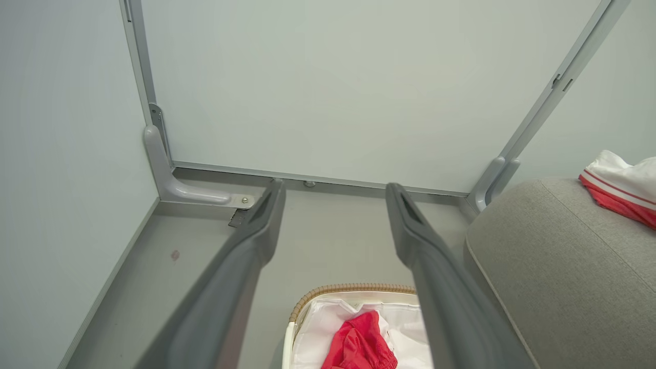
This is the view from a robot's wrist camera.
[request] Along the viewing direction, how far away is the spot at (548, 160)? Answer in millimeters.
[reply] Around 810 mm.
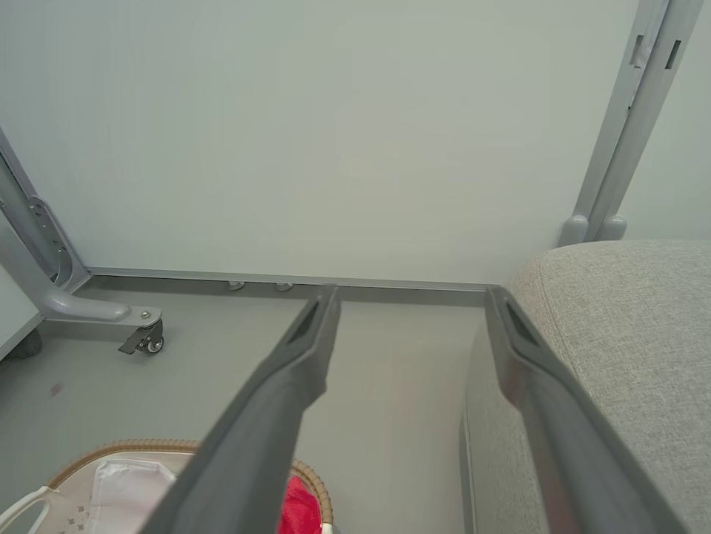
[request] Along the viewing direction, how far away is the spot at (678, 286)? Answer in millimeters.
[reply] Around 253 mm.
